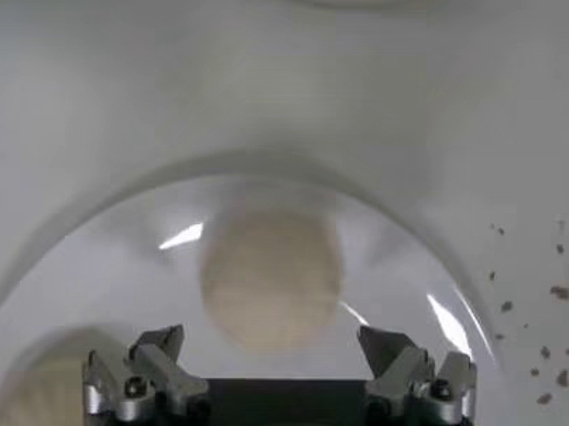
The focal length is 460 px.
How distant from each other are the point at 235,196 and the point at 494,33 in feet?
0.742

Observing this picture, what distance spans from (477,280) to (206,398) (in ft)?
0.749

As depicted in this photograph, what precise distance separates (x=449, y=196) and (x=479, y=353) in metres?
0.103

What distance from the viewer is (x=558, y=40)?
35.2 centimetres

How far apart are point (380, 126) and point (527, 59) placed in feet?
0.403

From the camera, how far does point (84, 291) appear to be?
256 millimetres

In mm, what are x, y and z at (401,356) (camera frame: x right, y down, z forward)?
(46, 56, 184)

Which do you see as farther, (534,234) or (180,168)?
(534,234)

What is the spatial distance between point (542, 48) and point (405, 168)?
140 millimetres

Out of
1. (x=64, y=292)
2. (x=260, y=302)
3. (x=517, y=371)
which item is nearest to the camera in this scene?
(x=64, y=292)

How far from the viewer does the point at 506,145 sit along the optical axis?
0.333 meters

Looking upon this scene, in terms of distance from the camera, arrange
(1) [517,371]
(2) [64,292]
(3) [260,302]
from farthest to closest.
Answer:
(1) [517,371] > (3) [260,302] > (2) [64,292]

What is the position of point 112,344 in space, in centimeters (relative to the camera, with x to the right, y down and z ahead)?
(-10.2, 7.8, 26.3)

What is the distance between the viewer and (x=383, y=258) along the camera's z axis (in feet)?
0.951

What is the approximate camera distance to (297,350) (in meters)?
0.285

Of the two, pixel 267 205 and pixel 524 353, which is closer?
pixel 267 205

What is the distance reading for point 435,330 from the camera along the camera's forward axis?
295mm

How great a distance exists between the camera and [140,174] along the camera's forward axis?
0.938 ft

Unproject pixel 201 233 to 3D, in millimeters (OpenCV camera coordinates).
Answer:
(-50, 12, 273)

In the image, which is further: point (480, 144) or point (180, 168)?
point (480, 144)

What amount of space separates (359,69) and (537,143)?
0.136 m

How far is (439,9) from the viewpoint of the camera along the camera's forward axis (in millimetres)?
338

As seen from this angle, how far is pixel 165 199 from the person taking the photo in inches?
10.32
